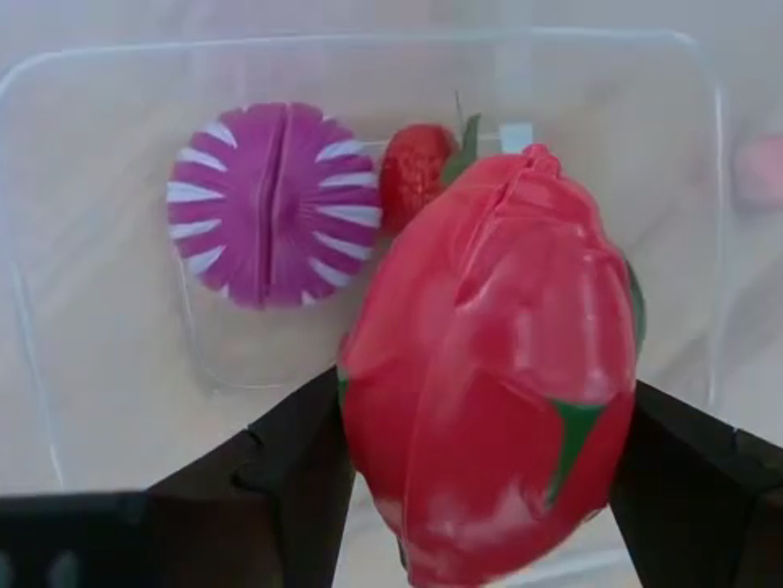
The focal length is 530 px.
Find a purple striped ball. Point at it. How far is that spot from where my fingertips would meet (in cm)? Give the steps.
Where the fingertips would meet: pixel (480, 390), depth ≈ 11.0 cm
Purple striped ball: pixel (273, 198), depth ≈ 12.8 cm
Ahead = object depth - fingertip depth = 12.8 - 11.0 = 1.8 cm
Right of the fingertips ≈ -4.8 cm
Down from the fingertips ≈ -4.3 cm
Straight-line distance = √(ahead² + right² + down²) = √(1.8² + (-4.8)² + (-4.3)²) = 6.7 cm
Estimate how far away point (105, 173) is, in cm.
15.7
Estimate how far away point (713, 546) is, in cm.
6.6
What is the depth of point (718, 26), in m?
0.187
